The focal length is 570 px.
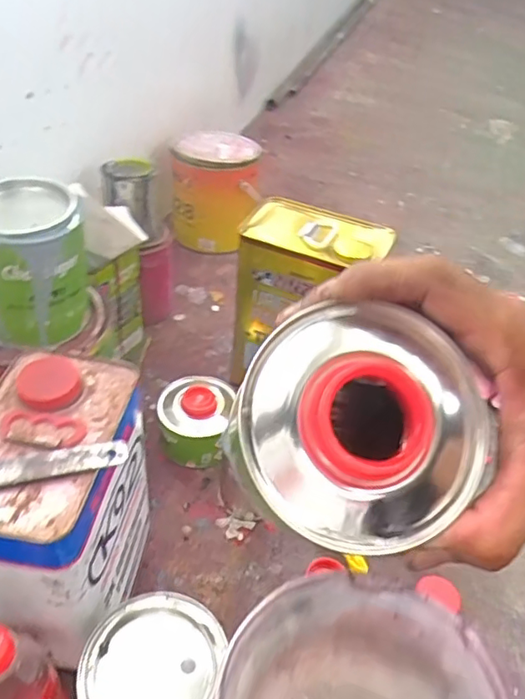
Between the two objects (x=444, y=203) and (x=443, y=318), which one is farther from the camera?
(x=444, y=203)

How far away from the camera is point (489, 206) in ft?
4.12

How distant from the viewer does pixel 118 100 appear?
126.4 cm

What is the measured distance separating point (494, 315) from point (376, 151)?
141.2 centimetres

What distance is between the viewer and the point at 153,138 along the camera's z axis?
1313mm

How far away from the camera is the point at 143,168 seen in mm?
811

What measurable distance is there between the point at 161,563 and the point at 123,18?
1.11 m

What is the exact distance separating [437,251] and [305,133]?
0.63m

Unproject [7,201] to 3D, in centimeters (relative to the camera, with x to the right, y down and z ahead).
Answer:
(-23.8, -13.8, 53.1)

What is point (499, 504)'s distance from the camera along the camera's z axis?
220mm

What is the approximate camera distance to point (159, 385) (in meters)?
0.81

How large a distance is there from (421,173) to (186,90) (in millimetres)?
589

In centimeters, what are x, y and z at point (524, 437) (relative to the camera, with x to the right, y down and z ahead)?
(10.4, 3.5, 22.5)

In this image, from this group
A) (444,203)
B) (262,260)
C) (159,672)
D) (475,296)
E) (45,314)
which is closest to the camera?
(475,296)

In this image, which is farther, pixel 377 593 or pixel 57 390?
pixel 57 390

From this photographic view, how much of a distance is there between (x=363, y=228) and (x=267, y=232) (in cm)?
12.0

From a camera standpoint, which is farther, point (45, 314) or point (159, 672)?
point (45, 314)

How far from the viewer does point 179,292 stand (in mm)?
978

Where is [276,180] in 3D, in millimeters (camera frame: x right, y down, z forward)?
(34, -401, 1357)

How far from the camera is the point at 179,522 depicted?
2.103 feet

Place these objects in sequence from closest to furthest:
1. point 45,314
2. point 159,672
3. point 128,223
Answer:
point 159,672 < point 45,314 < point 128,223

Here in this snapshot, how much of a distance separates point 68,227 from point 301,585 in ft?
1.34

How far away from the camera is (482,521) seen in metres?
0.22
